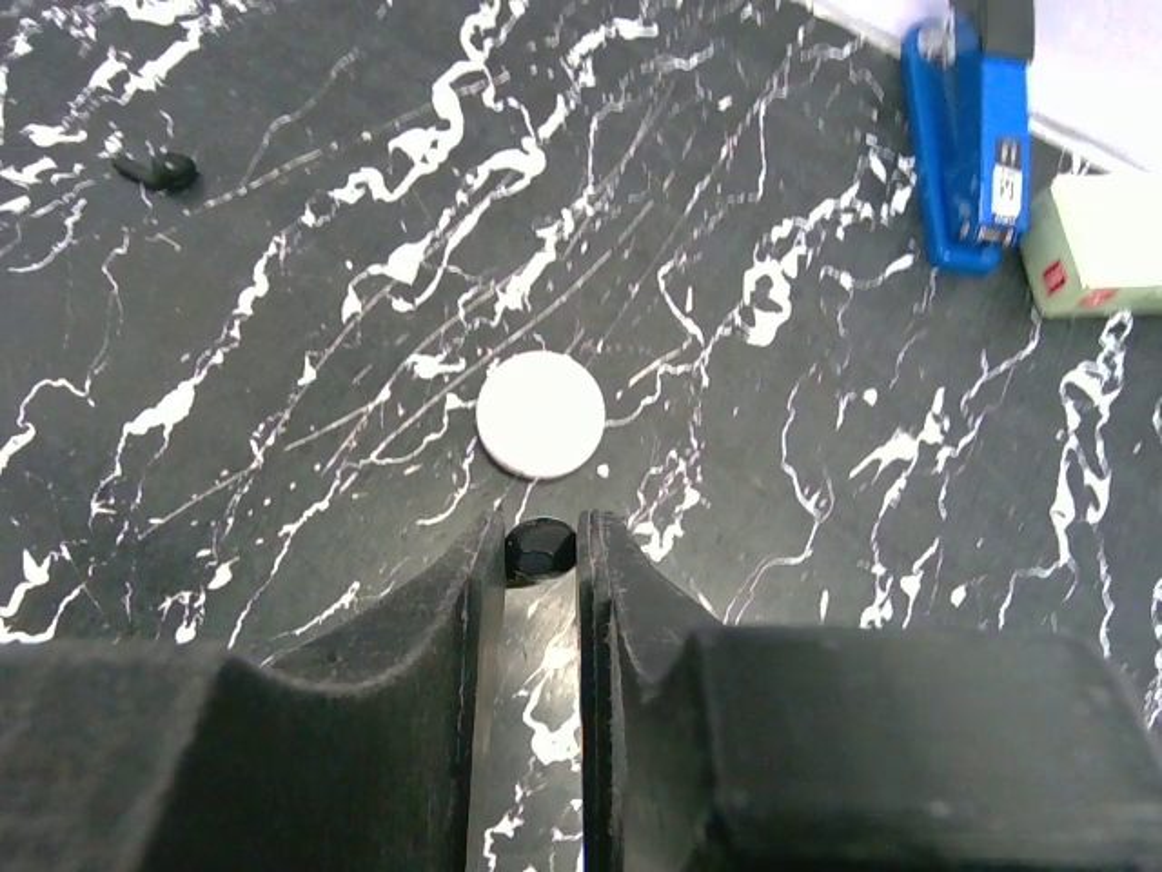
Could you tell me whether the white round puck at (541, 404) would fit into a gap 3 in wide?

Yes

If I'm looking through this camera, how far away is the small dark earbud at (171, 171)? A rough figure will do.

29 cm

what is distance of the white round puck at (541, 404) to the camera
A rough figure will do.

27 cm

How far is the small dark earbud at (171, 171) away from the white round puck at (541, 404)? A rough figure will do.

18 cm

